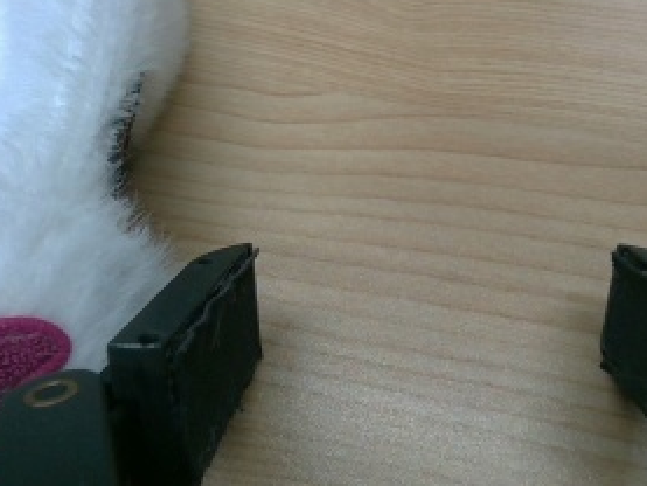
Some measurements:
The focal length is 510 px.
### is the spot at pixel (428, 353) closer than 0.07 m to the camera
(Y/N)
N

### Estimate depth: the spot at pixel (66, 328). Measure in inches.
3.8 in

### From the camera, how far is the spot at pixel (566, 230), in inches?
4.3 in

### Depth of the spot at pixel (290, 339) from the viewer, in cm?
10.4 cm

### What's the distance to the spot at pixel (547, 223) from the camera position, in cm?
11.1 cm

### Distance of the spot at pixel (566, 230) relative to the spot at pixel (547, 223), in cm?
0.4 cm

